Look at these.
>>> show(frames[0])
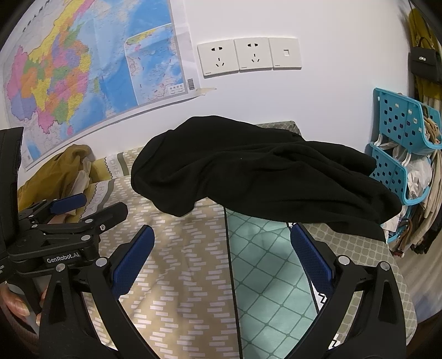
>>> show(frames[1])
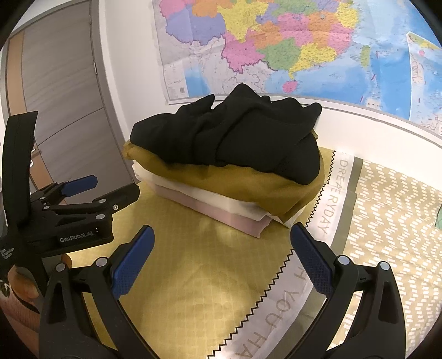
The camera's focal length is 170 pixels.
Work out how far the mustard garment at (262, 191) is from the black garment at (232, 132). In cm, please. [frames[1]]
7.7 centimetres
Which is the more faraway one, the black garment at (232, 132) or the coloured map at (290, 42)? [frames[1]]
the coloured map
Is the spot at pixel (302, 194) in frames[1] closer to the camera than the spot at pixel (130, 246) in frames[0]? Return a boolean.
false
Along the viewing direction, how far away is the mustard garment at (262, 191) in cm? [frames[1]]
19.0 centimetres
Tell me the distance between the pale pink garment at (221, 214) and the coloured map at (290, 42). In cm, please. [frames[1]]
36.5 centimetres
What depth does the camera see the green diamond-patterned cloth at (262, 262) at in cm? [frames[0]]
17.4 centimetres
